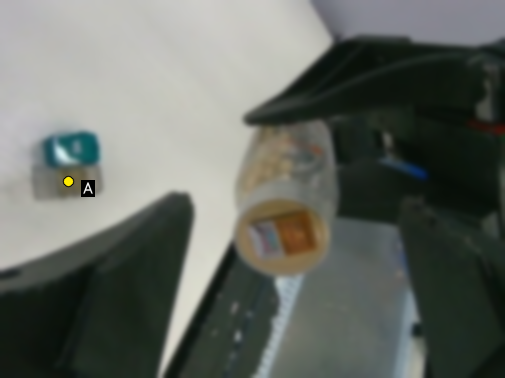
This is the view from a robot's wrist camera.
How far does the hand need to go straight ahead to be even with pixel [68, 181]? ~4.5 inches
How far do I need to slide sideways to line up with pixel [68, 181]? 7.9 inches to the left
